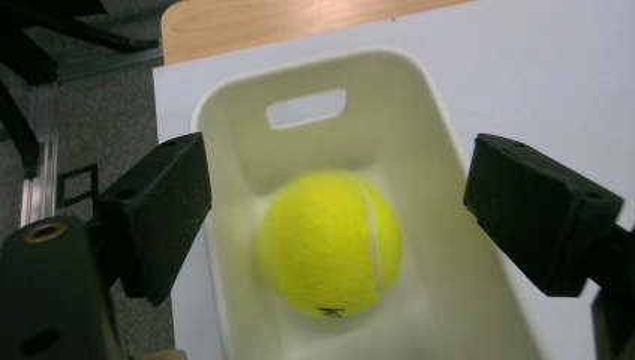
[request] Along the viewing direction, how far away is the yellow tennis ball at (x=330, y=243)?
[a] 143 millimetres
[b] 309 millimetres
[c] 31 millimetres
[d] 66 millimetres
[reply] a
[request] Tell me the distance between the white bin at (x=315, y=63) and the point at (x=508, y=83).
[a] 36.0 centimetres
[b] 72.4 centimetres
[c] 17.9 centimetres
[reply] c
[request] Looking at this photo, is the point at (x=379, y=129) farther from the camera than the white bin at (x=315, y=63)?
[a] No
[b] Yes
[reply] b
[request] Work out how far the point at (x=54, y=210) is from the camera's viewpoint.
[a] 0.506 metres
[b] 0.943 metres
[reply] b
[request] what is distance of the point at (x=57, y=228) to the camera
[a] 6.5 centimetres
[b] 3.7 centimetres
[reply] a
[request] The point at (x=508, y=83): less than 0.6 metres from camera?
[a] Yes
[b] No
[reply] a
